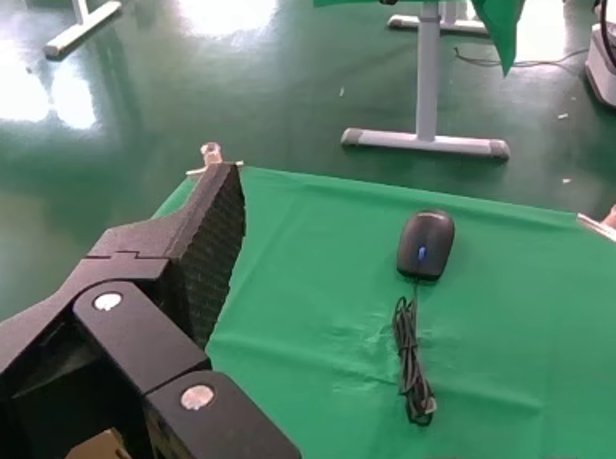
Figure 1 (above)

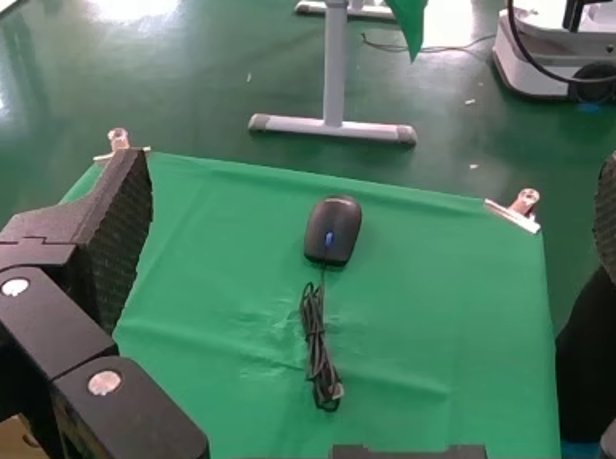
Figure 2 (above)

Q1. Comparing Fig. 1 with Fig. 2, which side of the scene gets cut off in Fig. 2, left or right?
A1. left

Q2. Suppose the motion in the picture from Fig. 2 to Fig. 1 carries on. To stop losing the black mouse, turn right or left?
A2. right

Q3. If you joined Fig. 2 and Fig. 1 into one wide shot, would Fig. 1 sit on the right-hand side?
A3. no

